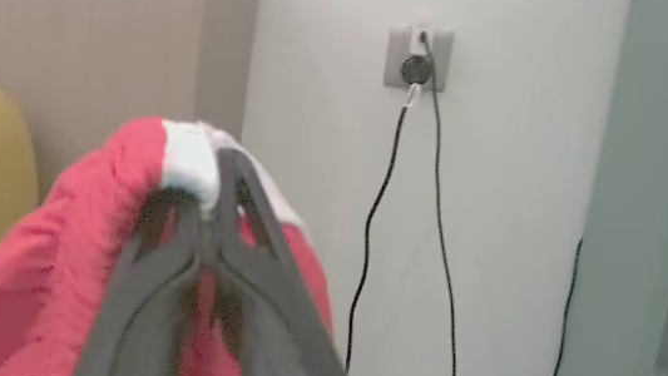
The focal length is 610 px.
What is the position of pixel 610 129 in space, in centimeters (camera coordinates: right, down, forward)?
(35.8, -8.1, 89.2)

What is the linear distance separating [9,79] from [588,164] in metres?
0.794

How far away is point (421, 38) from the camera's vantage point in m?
0.896

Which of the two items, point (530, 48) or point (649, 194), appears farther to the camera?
point (530, 48)

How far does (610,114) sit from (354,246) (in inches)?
15.64

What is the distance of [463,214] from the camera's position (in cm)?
97.0

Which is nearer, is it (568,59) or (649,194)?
(649,194)

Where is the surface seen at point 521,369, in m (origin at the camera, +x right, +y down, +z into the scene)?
(0.269, 0.264, 1.012)

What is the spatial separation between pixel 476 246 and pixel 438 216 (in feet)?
0.229

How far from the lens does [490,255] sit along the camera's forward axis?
0.980 meters

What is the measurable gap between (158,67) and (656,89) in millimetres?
562

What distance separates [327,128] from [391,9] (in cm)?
19.9

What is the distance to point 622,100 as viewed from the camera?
85.5 centimetres

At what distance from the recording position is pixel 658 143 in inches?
28.44

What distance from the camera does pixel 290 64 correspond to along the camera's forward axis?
0.935 meters

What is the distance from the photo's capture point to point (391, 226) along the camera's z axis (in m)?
0.982

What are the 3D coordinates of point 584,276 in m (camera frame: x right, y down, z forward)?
(0.323, 0.113, 0.909)

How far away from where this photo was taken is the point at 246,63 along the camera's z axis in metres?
0.909

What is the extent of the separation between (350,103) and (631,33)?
372mm

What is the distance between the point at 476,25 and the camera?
35.72 inches
